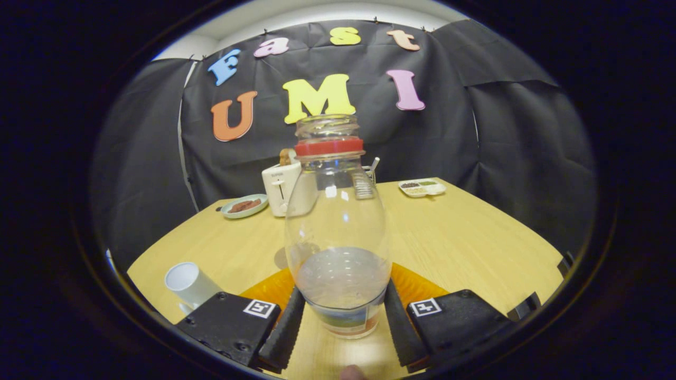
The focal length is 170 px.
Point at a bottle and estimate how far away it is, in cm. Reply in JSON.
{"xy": [336, 236], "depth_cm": 8.1}
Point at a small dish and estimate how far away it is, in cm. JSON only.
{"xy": [233, 215], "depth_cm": 51.3}
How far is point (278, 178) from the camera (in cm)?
43.6
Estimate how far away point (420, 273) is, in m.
0.231
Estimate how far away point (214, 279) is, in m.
0.231
